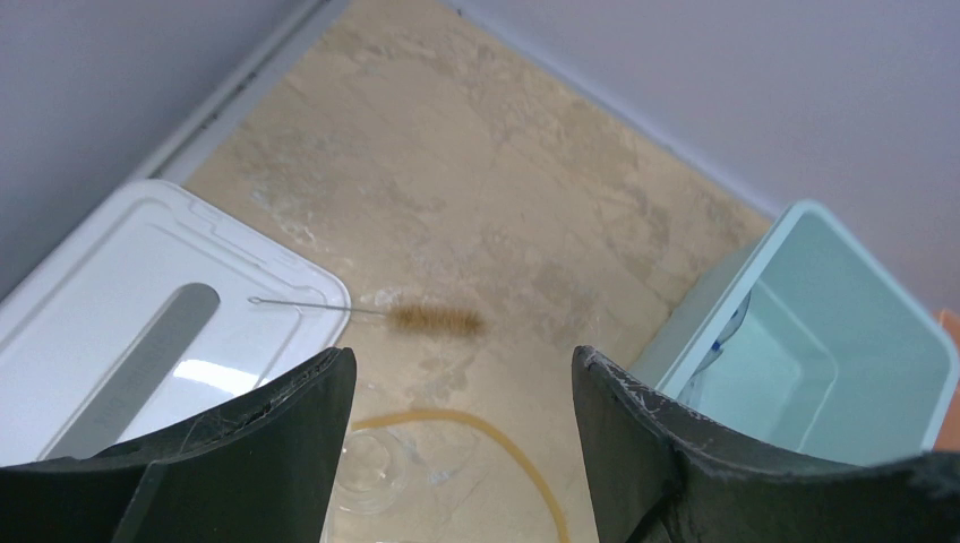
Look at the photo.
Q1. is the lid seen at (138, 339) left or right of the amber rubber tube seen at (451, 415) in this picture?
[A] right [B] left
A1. B

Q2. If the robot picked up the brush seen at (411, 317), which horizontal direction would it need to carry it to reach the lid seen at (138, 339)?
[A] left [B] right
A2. A

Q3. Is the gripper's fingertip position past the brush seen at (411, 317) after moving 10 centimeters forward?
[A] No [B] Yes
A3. A

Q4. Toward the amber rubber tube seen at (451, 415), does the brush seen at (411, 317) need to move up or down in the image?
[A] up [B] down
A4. B

